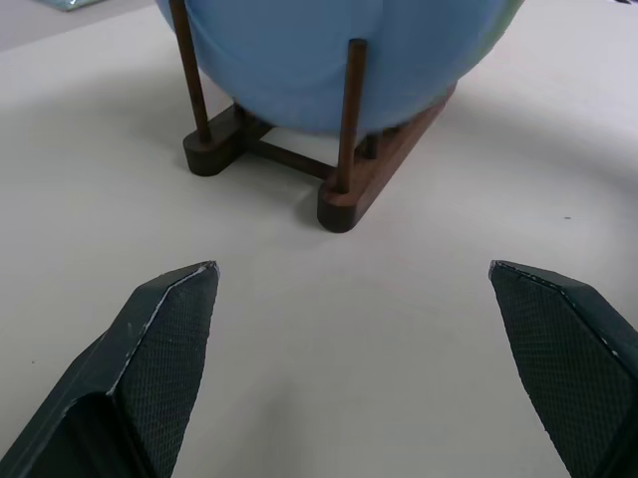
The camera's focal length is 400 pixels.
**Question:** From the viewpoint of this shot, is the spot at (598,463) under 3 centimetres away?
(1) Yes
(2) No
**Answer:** 2

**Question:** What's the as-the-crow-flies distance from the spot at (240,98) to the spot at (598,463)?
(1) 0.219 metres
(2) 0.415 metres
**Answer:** 1

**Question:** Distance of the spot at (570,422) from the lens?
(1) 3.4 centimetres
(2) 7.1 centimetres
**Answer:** 2

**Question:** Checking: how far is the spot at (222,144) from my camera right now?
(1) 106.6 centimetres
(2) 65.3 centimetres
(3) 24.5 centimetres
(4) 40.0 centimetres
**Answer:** 3

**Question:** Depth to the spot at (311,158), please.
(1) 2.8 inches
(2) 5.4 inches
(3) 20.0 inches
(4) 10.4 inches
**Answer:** 4

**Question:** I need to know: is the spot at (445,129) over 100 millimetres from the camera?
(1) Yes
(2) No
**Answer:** 1

